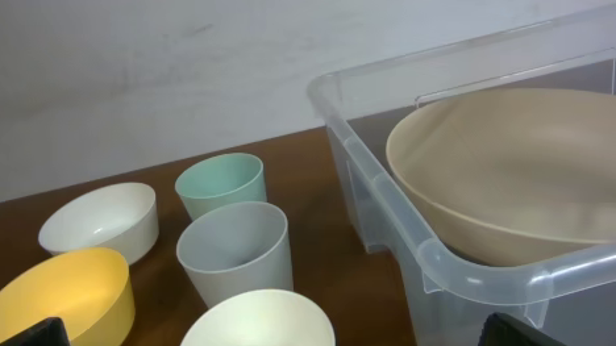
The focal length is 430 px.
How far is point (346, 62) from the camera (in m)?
0.59
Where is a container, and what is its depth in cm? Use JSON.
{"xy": [608, 296], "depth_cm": 15.9}
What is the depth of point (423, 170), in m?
0.35
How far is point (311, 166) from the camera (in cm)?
52.9
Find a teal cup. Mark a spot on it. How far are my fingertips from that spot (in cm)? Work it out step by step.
Where the fingertips would meet: at (276, 339), depth ≈ 9.5 cm
Teal cup: at (221, 180), depth ≈ 39.9 cm
Ahead = object depth − fingertip depth = 39.9 − 9.5 = 30.4 cm
Right of the fingertips ≈ -5.4 cm
Down from the fingertips ≈ -4.0 cm
Total distance = √(ahead² + right² + down²) = √(30.4² + (-5.4)² + (-4.0)²) = 31.1 cm
